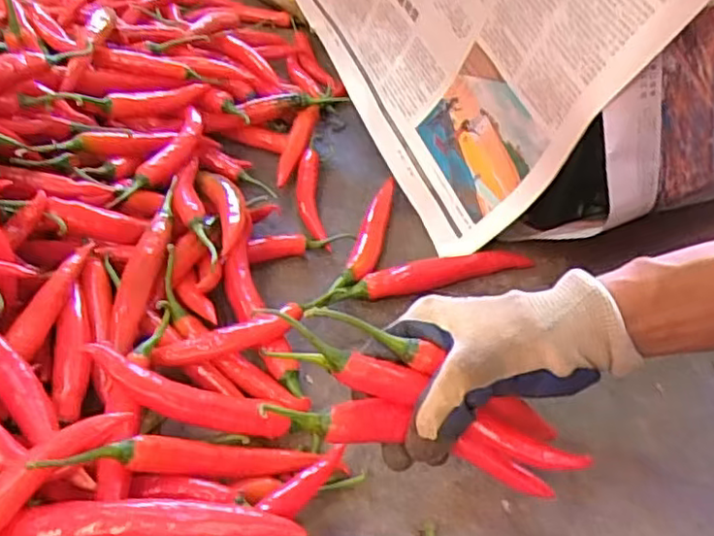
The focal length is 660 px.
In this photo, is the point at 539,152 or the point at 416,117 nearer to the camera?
the point at 539,152

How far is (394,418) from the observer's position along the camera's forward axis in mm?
343

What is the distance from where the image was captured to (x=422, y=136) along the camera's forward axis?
56.7cm

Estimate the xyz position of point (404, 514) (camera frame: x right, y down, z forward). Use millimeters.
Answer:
(27, 143, 386)

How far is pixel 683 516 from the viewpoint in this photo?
0.392m

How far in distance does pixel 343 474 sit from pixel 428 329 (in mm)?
114

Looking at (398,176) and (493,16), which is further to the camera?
(398,176)

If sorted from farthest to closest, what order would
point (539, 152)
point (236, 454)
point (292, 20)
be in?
point (292, 20) → point (539, 152) → point (236, 454)

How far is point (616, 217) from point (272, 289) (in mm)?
253

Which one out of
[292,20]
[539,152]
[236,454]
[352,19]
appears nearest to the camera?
[236,454]

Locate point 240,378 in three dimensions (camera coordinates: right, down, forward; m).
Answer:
(-0.076, 0.071, 0.430)

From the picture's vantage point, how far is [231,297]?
1.541ft

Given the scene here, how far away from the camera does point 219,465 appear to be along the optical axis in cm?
36.9

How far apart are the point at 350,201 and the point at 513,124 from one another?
16.3 centimetres

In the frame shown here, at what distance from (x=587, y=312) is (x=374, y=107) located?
35.7 cm

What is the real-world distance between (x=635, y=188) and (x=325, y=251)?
0.234 meters

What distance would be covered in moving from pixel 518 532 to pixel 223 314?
249mm

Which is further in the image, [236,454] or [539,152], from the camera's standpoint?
[539,152]

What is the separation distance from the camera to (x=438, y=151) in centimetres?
55.8

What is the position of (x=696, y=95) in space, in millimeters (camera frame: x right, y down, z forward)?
(229, -116, 446)

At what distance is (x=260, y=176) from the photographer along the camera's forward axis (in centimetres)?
59.8

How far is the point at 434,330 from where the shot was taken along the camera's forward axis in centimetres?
34.6

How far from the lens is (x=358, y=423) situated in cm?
33.4
